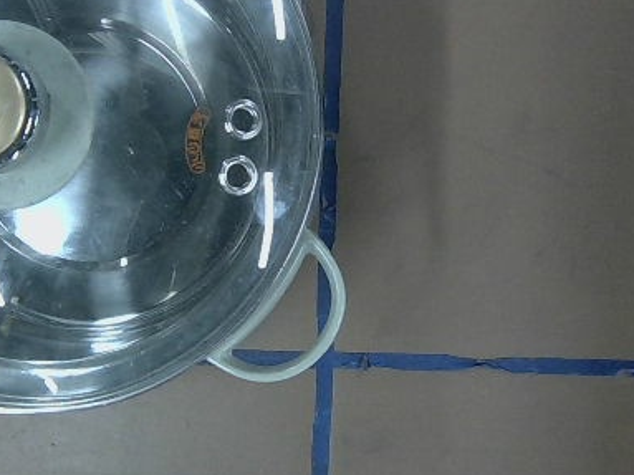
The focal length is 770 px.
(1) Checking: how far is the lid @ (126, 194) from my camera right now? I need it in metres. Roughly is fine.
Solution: 0.41 metres
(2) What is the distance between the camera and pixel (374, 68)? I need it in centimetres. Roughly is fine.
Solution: 45 centimetres
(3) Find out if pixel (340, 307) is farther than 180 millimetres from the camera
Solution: Yep
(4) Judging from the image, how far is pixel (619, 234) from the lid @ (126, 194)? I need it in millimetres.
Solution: 283 millimetres
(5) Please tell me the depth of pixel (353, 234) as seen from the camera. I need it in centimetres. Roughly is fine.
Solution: 45 centimetres
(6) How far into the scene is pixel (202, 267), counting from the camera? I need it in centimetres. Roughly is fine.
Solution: 37 centimetres
